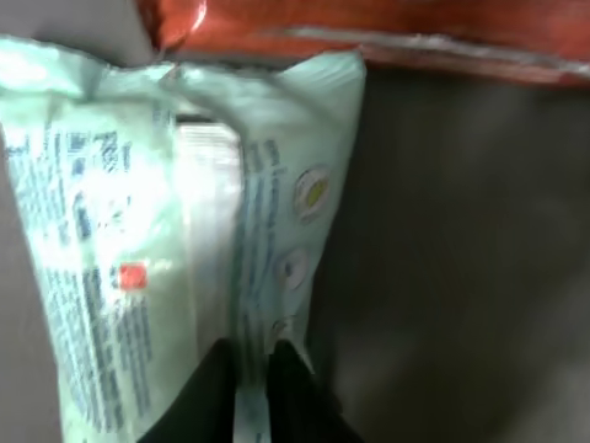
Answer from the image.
The basket at (x=491, y=247) right of hand? Format: JSON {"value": true}
Looking at this shot, are the fingertips on the right side of the pale green packet at (x=135, y=209)? Format: JSON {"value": true}
So in this frame, is the gripper off to the left or the right of the red packet at (x=405, y=31)? Format: JSON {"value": "left"}
